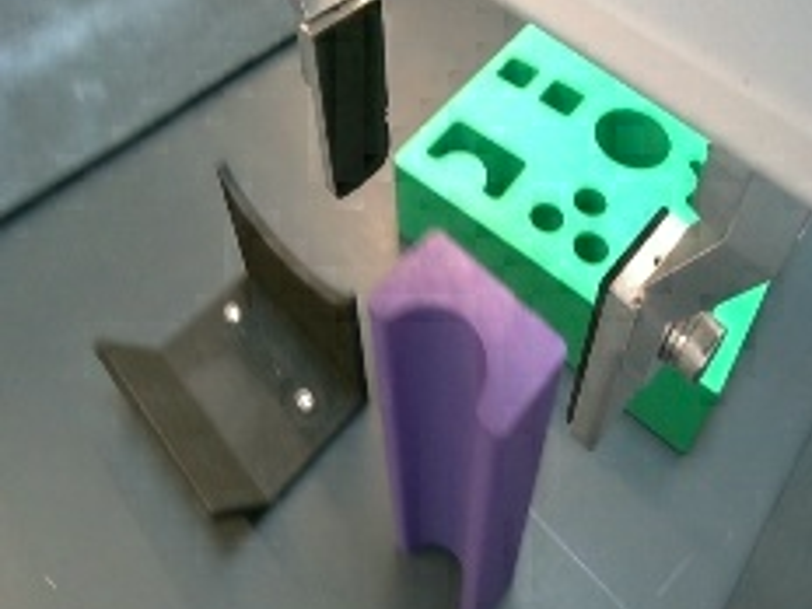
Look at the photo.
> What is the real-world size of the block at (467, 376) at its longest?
close to 5.7 inches
